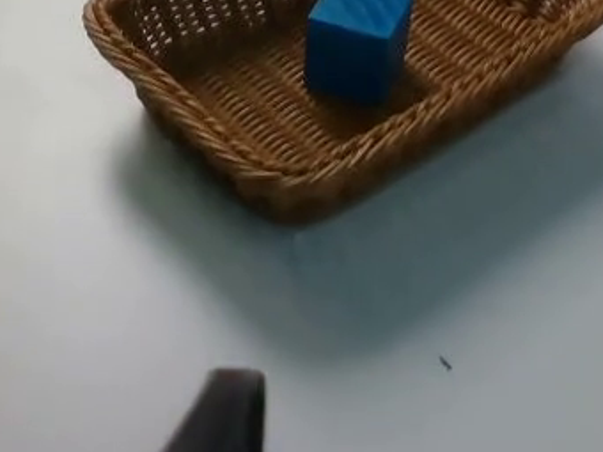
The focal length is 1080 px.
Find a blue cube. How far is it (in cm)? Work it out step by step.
Position in the image: (359, 20)
Edges: (307, 31), (405, 47)
Size in the image = sqrt((405 - 307)**2 + (47 - 31)**2) = 99 px
Actual size ~ 5.8 cm
Depth = focal length * actual size / size in the image = 1080 * 5.8 / 99 = 63.3 cm
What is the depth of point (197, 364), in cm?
52.2
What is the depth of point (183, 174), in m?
0.611
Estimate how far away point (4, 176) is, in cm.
60.2
